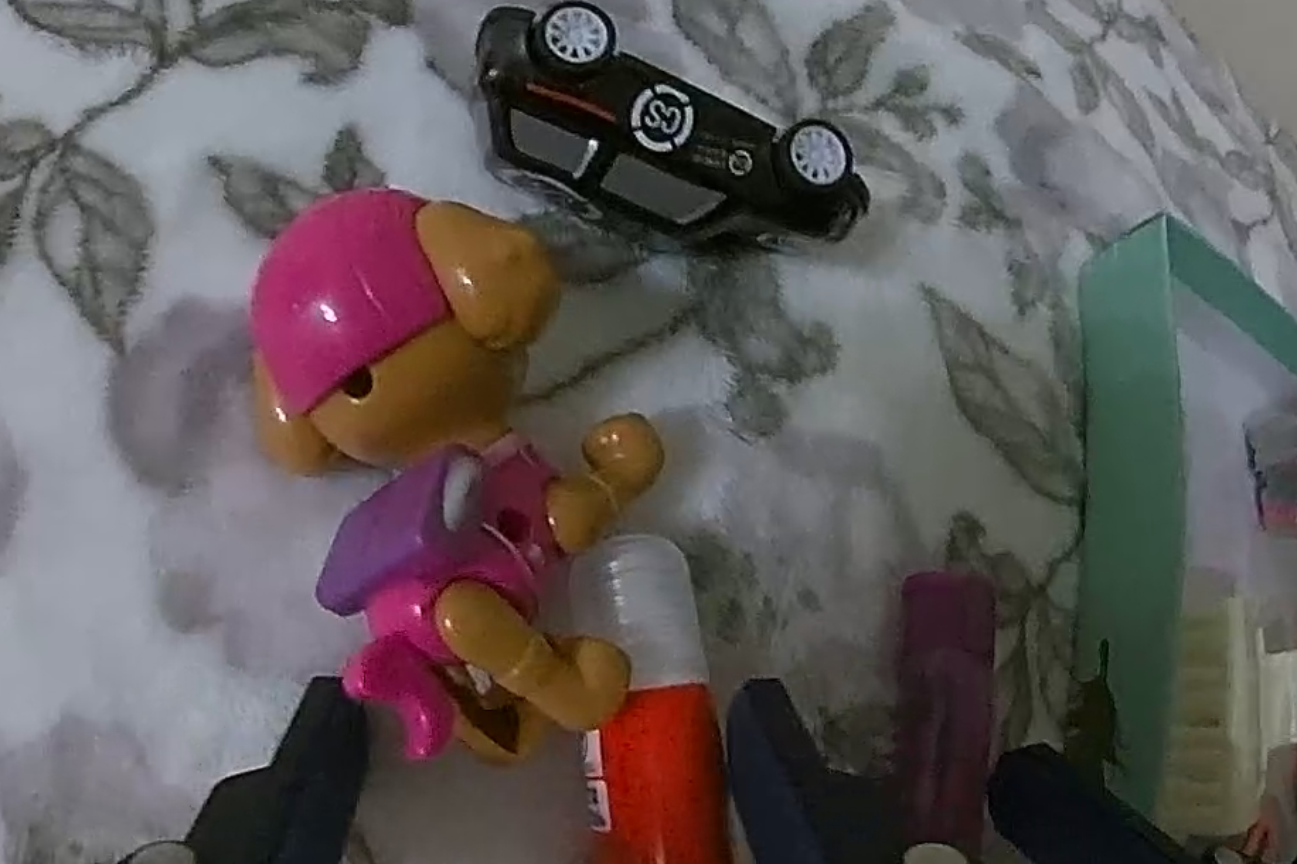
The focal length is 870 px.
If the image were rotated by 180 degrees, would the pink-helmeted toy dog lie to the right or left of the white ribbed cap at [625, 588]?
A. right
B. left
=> A
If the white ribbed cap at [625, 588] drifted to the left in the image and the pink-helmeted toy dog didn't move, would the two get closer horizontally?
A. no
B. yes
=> B
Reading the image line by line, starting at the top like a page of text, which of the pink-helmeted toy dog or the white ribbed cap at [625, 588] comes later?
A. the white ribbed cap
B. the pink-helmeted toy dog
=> A
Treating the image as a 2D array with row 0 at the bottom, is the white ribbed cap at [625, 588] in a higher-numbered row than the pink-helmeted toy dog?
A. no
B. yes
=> A
